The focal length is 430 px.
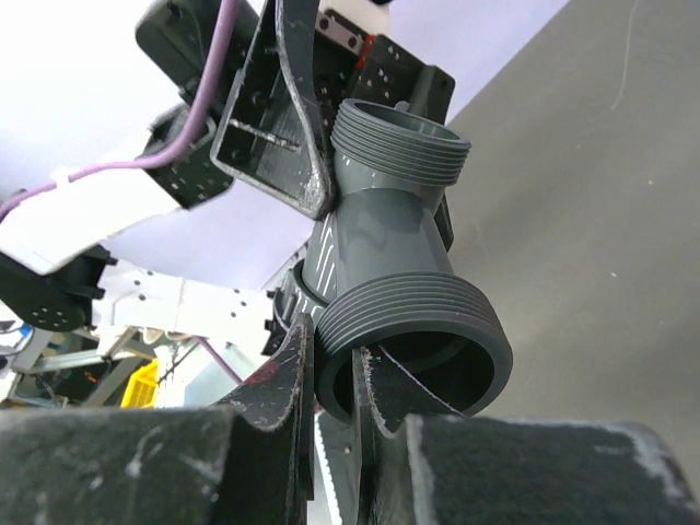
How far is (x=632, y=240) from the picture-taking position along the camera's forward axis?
419mm

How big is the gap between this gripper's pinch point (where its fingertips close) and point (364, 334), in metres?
0.037

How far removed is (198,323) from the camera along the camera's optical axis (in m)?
0.497

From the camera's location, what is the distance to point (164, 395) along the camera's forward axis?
1001 mm

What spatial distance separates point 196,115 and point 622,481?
30.2cm

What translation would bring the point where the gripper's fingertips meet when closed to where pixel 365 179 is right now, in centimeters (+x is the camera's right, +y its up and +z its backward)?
(1.0, 5.3, -1.7)

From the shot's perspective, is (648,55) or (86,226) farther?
(648,55)

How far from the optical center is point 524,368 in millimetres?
437

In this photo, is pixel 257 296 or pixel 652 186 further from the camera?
pixel 257 296

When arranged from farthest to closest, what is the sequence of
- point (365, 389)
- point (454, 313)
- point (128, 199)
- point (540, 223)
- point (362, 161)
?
point (540, 223), point (128, 199), point (362, 161), point (454, 313), point (365, 389)

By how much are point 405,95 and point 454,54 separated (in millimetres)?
528

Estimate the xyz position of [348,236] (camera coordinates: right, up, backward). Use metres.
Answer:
(-0.001, 0.011, -0.157)

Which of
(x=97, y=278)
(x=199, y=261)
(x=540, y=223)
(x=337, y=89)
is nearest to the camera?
(x=337, y=89)

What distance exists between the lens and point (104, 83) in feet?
2.019

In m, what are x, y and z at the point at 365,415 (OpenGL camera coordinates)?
(0.003, -0.024, -0.070)

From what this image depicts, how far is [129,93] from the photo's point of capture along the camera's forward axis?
0.631 metres

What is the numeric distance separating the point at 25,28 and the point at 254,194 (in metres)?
0.379

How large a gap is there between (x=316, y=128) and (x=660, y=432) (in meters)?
0.356

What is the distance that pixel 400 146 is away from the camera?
0.520 ft

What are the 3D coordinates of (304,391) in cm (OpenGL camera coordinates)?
(-0.9, -2.5, -8.5)

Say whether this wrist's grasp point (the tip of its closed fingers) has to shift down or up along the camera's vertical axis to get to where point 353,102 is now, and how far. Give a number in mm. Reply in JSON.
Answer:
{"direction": "up", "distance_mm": 92}

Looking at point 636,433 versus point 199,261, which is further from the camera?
point 199,261

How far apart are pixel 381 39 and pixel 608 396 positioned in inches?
13.63

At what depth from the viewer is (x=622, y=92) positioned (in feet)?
1.667

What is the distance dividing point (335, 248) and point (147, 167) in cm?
22.7

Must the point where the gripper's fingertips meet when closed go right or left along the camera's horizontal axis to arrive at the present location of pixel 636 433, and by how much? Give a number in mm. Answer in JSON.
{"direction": "right", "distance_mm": 27}

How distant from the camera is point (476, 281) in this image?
1.738 ft
